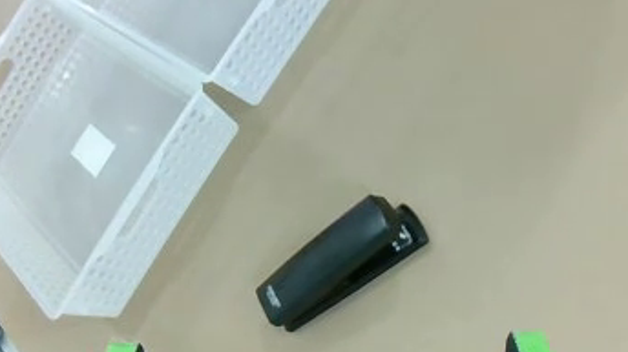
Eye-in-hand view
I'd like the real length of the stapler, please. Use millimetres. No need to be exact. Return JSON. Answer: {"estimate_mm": 121}
